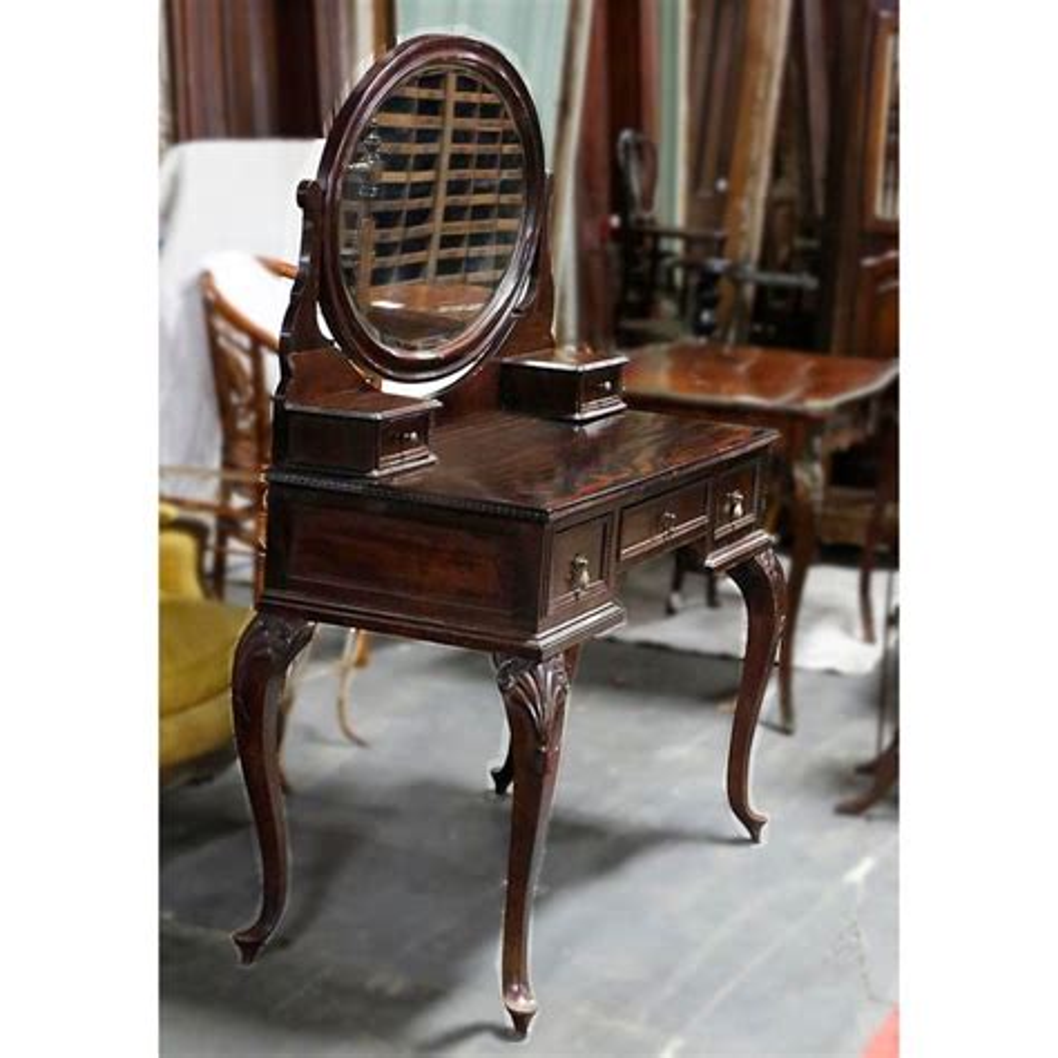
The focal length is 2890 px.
The physical width of the dressing table at <467, 451> comes out to 0.8 m.
The actual length of the mirror glass is close to 0.5 m.
The estimate for the length of the dressing table at <467, 451> is 1.6 m.
distance from the mirror glass at <431, 208> to the dressing table at <467, 451> is roughly 0.4 m
